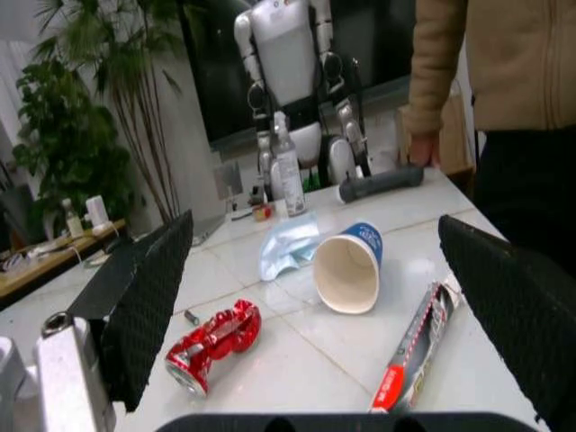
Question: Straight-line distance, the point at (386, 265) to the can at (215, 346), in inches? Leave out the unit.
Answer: 11.0

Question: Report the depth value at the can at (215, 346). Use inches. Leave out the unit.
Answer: 13.8

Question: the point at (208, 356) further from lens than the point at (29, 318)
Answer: no

